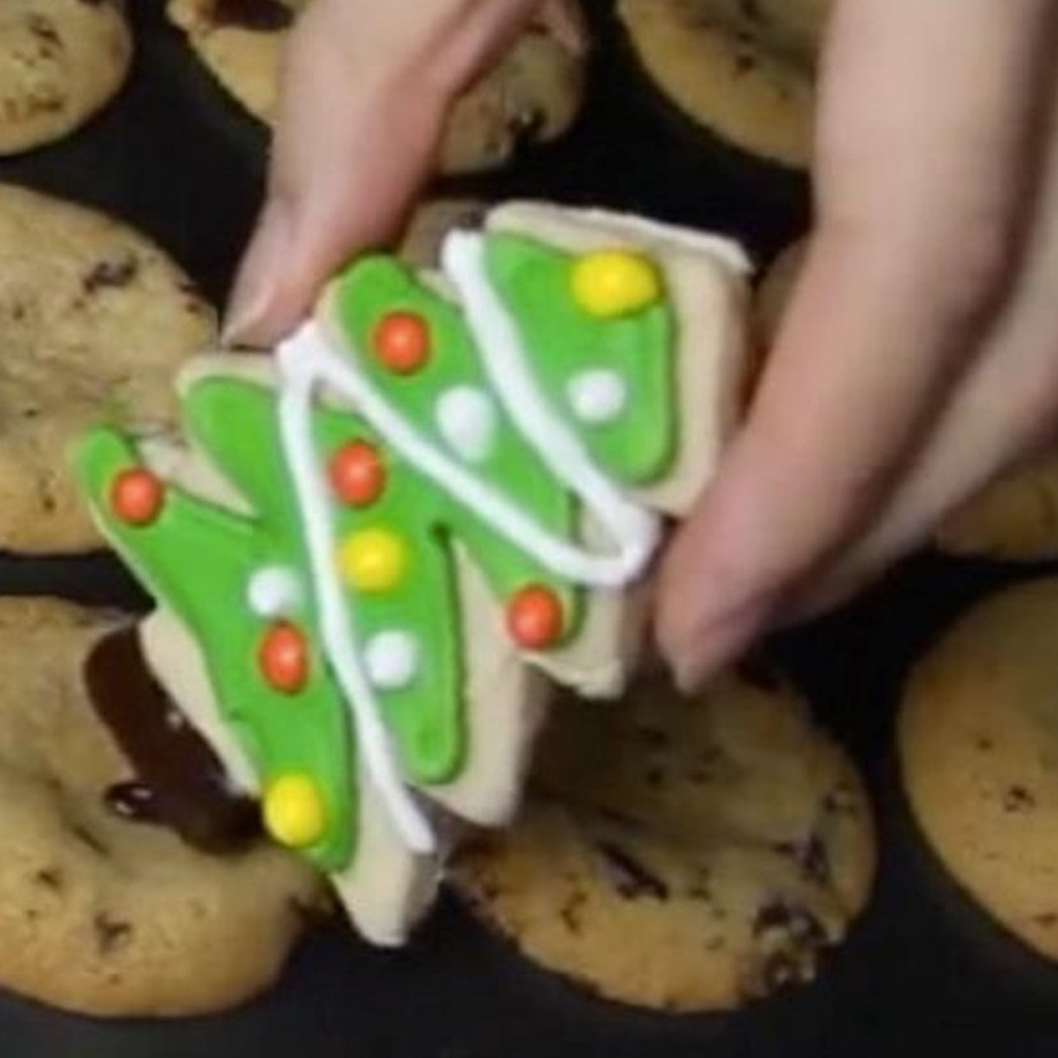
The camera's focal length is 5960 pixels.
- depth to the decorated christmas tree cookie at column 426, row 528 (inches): 28.4
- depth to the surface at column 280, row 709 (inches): 29.5
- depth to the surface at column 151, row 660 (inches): 30.5
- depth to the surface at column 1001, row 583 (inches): 33.8
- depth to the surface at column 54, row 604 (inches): 31.9
